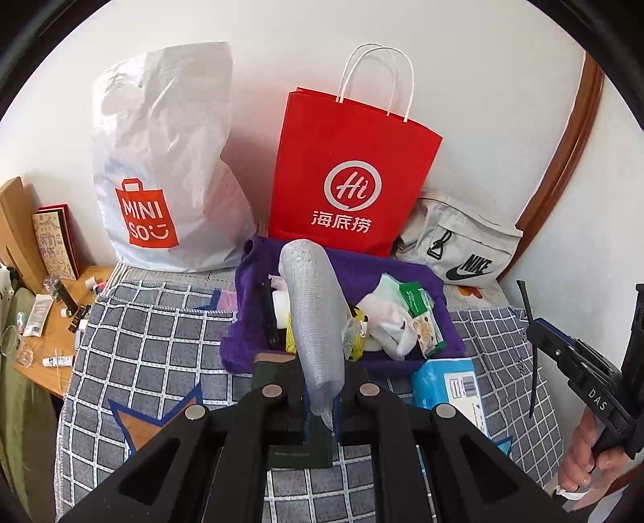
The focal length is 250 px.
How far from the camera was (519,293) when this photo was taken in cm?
59.2

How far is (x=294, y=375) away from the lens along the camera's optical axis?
0.09 m

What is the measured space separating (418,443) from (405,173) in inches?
13.78

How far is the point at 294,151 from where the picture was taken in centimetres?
29.5

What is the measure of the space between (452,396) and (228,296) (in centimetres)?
34.1

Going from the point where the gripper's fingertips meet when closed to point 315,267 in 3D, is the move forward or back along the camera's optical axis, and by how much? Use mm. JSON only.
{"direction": "back", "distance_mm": 20}

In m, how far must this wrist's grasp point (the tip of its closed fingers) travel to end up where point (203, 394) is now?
0.21

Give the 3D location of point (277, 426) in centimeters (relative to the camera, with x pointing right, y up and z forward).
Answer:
(-1.3, -4.7, 6.8)

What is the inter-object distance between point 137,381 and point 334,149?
15.46 inches

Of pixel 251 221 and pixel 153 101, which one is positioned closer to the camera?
pixel 153 101

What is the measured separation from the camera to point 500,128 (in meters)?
0.36

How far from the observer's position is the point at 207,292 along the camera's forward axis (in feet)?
1.12

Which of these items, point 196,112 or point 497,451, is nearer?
point 497,451

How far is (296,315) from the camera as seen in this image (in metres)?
0.10

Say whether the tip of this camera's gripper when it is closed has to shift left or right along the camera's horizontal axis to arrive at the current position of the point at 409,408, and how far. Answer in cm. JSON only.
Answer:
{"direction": "right", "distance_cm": 3.2}

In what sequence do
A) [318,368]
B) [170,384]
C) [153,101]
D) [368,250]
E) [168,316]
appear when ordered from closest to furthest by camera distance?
1. [318,368]
2. [153,101]
3. [170,384]
4. [168,316]
5. [368,250]

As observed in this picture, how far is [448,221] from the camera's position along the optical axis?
1.346 feet

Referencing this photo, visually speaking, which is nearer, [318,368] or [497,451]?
[497,451]

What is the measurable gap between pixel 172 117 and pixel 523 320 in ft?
2.64

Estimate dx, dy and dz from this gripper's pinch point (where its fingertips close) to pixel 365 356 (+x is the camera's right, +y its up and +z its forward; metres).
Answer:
(0.066, -0.073, 0.199)

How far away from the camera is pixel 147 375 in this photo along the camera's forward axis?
0.24 m

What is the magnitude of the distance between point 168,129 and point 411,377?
431 millimetres

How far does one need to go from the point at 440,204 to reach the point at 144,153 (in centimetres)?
45.4

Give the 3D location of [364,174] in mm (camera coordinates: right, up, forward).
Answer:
(66, 149, 326)

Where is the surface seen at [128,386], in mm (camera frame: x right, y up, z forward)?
(-234, -132, 217)

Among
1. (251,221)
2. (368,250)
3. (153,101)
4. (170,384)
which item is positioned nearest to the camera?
(153,101)

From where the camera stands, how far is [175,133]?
185 millimetres
